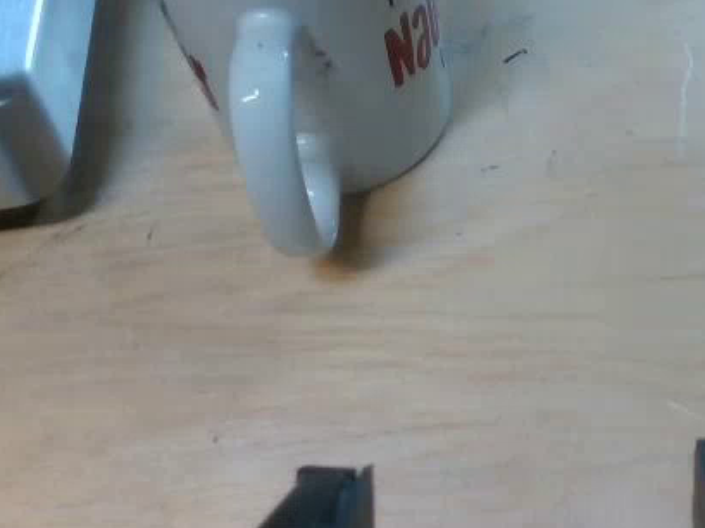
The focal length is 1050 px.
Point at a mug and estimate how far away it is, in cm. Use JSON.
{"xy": [359, 68], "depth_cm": 31.1}
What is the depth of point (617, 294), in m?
0.33
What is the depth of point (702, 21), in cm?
39.3
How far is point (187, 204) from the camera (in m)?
0.36
